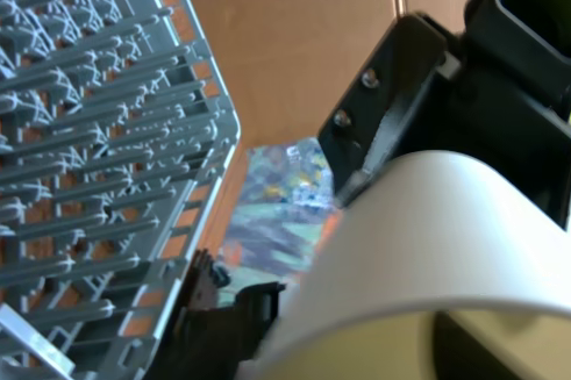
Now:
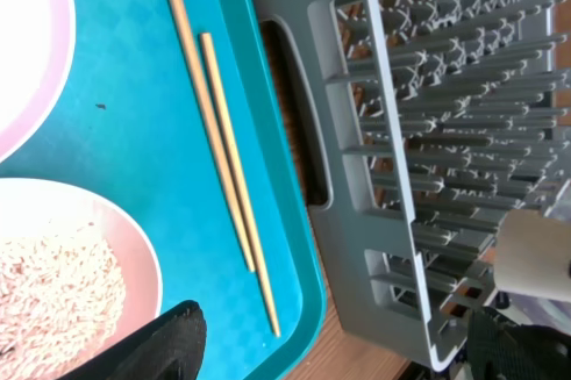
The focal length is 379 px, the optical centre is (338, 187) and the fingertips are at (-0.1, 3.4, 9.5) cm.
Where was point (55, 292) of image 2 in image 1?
out of view
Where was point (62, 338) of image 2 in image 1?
out of view
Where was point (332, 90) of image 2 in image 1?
out of view
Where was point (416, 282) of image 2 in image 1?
[23, 341]
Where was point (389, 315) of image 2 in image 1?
out of view
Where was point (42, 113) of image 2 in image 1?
out of view
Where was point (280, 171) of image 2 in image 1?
out of view
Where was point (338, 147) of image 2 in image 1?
out of view
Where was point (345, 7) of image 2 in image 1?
out of view
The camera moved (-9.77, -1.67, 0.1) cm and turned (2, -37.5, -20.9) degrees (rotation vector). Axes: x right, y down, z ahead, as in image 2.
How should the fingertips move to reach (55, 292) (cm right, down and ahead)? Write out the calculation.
Same point in image 1: out of view, so can't triangulate
Estimated depth ≈ 18.9 cm
Right of the camera ≈ -14.3 cm
Down from the camera ≈ 5.3 cm
Offset = (right, down, depth) − fingertips = (-14.3, 5.3, 18.9) − (-0.1, 3.4, 9.5) = (-14.2, 1.9, 9.4) cm
Is that point where the fingertips would close? no
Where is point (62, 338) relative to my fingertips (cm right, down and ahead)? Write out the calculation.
Same point in image 1: out of view, so can't triangulate
Estimated depth ≈ 18.8 cm
Right of the camera ≈ -13.9 cm
Down from the camera ≈ 7.6 cm
Offset = (right, down, depth) − fingertips = (-13.9, 7.6, 18.8) − (-0.1, 3.4, 9.5) = (-13.8, 4.2, 9.3) cm
Is that point where the fingertips would close? no
